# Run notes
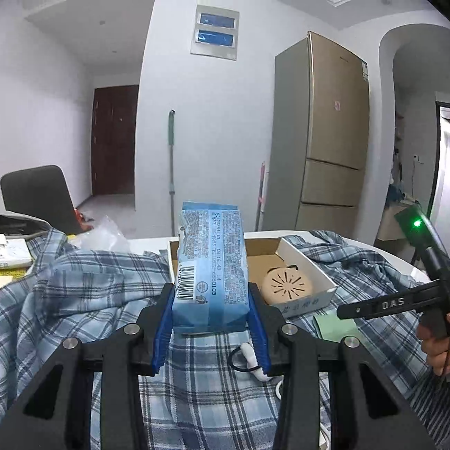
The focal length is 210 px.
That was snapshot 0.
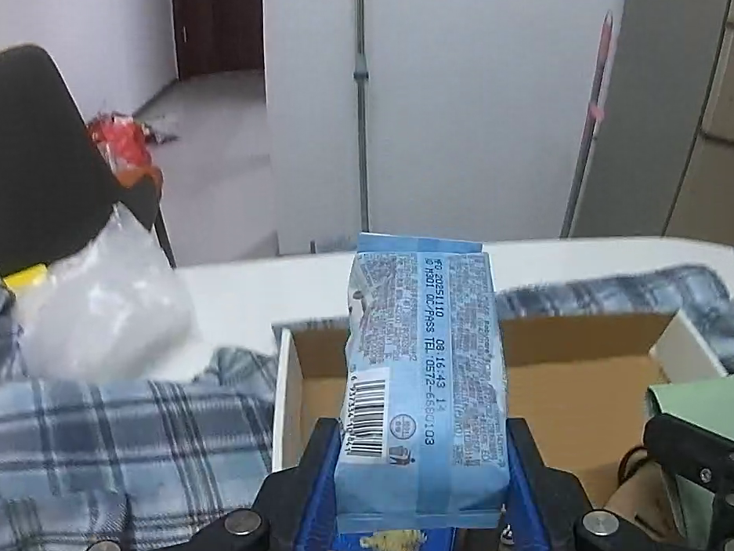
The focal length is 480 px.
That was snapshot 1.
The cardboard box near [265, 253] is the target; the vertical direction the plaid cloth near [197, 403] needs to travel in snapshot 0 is up.
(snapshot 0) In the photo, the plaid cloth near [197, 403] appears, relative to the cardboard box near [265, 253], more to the left.
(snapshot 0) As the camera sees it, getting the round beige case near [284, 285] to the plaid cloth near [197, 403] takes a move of 0.126 meters to the left, 0.082 meters down and 0.153 meters back.
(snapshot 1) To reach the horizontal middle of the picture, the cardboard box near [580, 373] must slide left.
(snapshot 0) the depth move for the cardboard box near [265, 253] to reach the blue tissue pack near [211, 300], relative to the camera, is closer
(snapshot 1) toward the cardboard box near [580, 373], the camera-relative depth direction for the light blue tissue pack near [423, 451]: farther
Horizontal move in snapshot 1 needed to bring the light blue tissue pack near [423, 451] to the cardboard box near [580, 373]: right.
